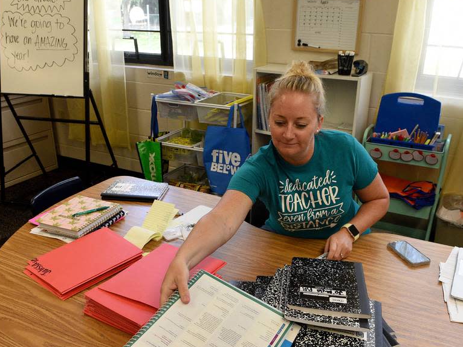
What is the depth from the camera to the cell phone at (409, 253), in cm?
151.9
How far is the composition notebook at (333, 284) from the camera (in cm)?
110.6
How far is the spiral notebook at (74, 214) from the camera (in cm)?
172.2
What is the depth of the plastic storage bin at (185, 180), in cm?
339.5
